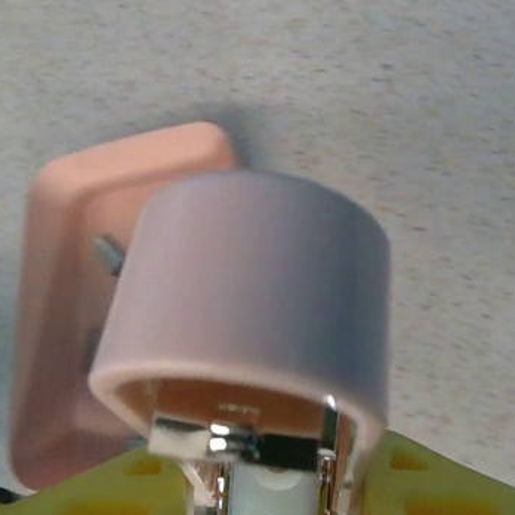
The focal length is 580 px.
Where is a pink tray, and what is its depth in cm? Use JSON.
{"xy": [64, 339], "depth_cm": 33.7}
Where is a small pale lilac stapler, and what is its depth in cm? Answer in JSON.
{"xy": [252, 283], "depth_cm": 5.9}
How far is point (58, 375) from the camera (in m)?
0.329
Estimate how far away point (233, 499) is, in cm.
7.4
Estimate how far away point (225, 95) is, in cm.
35.3
